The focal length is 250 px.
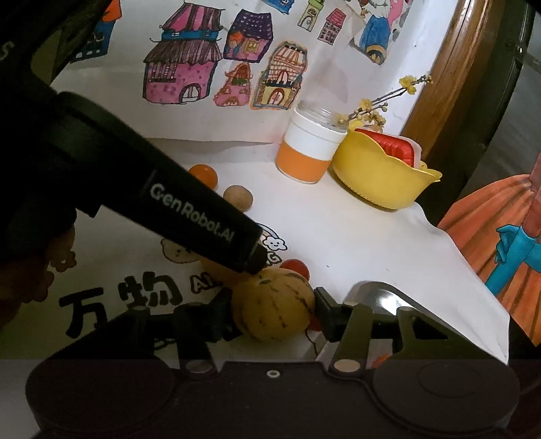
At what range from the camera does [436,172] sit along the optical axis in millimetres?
386

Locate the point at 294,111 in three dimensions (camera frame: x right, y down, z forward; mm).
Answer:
(30, -168, 322)

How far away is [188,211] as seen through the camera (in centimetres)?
6.8

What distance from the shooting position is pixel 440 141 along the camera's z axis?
0.45m

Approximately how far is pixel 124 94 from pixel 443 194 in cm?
76.7

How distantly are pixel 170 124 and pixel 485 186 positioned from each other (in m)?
0.75

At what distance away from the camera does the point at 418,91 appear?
1.371 feet

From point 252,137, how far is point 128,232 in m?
0.22

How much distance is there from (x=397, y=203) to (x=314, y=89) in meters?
0.22

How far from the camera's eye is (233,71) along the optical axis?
0.23 m

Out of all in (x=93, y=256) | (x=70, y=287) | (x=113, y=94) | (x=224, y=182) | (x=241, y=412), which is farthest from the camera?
(x=224, y=182)

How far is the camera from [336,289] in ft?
0.72

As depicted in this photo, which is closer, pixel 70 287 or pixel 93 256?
pixel 70 287

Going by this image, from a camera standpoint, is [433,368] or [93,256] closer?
[433,368]

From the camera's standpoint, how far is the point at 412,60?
0.40m

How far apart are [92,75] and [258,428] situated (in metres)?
0.27

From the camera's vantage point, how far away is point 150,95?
202 mm

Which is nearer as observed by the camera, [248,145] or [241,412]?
[241,412]

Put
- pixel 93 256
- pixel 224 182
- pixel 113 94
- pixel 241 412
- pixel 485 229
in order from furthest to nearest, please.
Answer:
1. pixel 485 229
2. pixel 224 182
3. pixel 113 94
4. pixel 93 256
5. pixel 241 412

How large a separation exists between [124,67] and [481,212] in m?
0.82

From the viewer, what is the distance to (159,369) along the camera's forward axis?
0.05 metres

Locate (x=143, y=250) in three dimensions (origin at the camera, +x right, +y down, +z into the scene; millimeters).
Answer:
(-98, 13, 174)

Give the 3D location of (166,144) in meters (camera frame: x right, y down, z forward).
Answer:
(-0.122, -0.103, 0.261)
